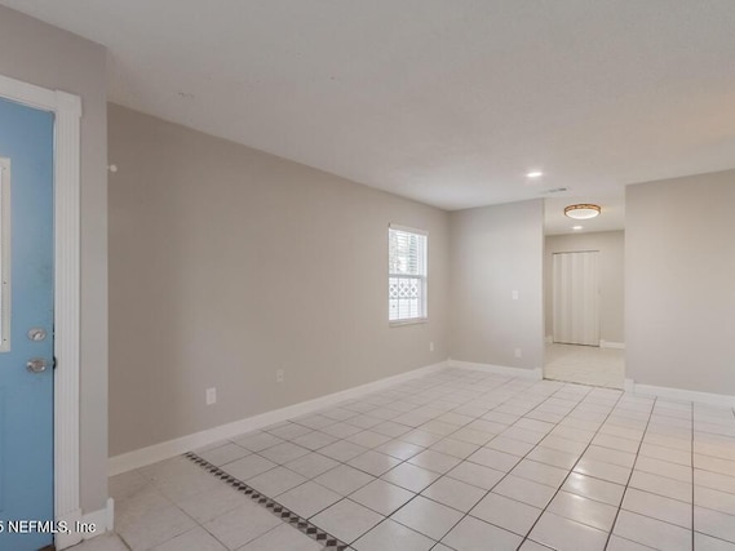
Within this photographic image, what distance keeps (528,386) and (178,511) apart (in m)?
4.14

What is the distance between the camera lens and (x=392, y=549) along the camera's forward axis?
1861 mm

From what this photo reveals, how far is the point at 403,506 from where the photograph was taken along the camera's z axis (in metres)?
2.22

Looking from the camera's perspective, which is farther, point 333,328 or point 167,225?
point 333,328

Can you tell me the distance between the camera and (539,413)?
3.85 m

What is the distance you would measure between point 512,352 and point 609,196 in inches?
97.6

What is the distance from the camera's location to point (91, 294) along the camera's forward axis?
199 cm

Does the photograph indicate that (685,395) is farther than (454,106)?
Yes

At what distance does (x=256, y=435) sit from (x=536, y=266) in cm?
412

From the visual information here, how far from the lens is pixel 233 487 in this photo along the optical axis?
2441 millimetres

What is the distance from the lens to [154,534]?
1981mm

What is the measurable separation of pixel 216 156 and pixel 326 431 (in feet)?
8.32

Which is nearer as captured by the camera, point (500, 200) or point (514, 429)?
point (514, 429)

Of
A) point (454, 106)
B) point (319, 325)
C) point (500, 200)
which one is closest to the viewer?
point (454, 106)

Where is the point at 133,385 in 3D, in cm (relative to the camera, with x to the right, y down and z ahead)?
(-164, 77, 271)

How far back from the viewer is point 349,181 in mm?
4450

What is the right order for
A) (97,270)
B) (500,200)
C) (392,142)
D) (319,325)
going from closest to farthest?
(97,270)
(392,142)
(319,325)
(500,200)

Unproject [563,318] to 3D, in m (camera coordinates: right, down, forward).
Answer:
(4.44, 0.96, 8.69)

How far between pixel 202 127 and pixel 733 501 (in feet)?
14.2

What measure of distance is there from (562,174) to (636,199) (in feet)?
3.69

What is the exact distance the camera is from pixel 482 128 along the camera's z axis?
3014mm

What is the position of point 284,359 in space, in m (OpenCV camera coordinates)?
(-0.79, 0.81, 3.70)

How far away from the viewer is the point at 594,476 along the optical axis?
2.55 metres
